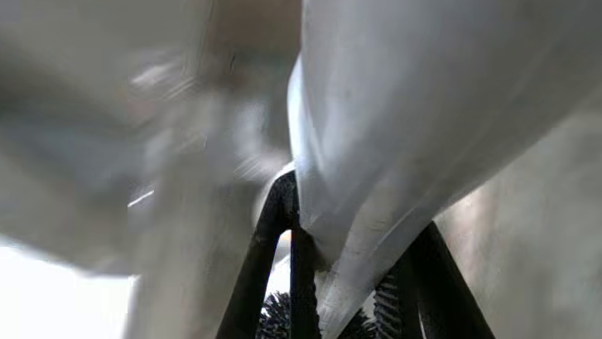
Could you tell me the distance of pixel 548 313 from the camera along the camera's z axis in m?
0.670

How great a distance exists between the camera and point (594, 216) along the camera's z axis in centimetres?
70.5

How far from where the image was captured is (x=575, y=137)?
731 millimetres

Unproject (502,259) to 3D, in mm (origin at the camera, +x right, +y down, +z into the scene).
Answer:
(260, 116, 681)

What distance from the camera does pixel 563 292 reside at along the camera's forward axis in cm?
67.8

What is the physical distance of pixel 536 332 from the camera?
0.664 meters

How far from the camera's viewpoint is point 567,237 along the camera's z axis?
69.7cm

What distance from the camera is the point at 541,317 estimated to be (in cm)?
66.9

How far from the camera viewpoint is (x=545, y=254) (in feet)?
2.264

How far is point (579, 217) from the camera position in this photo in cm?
70.4
